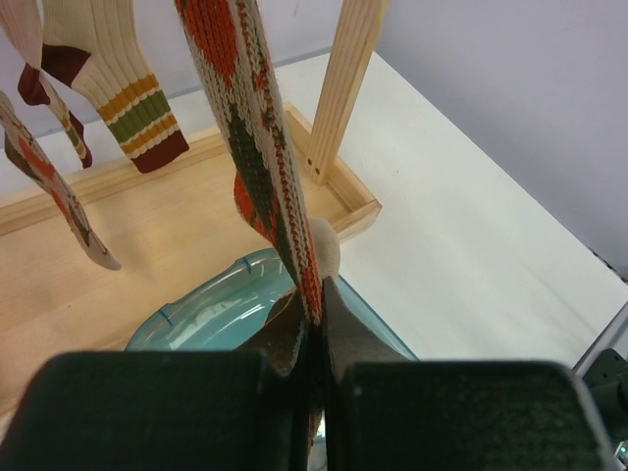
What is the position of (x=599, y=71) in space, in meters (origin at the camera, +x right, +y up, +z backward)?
(0.430, 0.255, -0.585)

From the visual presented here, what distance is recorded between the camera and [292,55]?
78.0 centimetres

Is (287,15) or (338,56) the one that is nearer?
(338,56)

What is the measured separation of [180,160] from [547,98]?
616 mm

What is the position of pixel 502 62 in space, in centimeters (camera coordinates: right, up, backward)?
(33.0, 31.4, -68.5)

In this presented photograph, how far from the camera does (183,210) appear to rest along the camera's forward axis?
53.0 centimetres

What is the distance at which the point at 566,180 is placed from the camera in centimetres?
69.3

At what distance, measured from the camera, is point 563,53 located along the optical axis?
0.609 meters

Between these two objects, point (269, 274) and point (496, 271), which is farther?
point (496, 271)

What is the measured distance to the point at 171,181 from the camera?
549mm

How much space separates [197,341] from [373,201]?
0.293m

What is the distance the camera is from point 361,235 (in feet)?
1.884

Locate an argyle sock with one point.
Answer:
(257, 147)

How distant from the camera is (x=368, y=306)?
16.77 inches

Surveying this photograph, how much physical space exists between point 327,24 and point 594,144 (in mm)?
542

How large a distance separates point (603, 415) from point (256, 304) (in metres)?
0.444

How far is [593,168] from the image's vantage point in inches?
25.62

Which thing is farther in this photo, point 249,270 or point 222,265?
point 222,265
